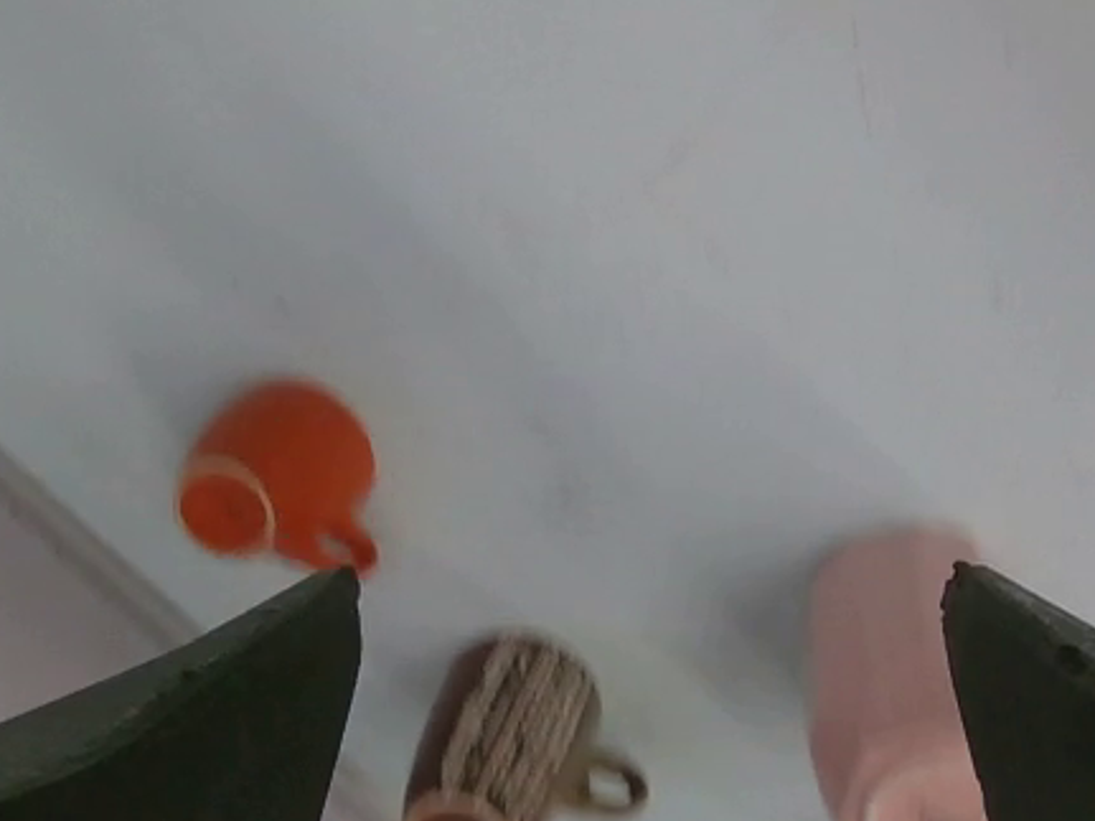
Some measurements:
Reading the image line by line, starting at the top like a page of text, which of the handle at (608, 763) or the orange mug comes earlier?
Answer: The orange mug.
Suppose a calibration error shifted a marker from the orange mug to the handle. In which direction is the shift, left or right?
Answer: Right.
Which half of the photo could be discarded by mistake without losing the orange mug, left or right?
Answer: Right.
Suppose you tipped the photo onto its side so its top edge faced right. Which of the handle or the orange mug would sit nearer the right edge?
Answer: The orange mug.
